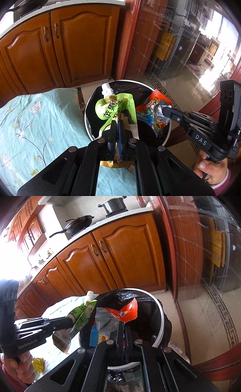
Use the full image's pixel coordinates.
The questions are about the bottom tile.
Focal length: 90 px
d(the pouch seen at 80,316, the bin seen at 161,327): 0.15 m
d(pixel 82,319, pixel 137,264): 0.65 m
d(pixel 72,315, pixel 111,242): 0.62 m
d(pixel 179,254, pixel 167,251): 0.22 m
depth of the pouch seen at 80,316: 0.16 m
measured depth of pixel 72,315: 0.15 m
depth to the bin seen at 161,327: 0.14 m
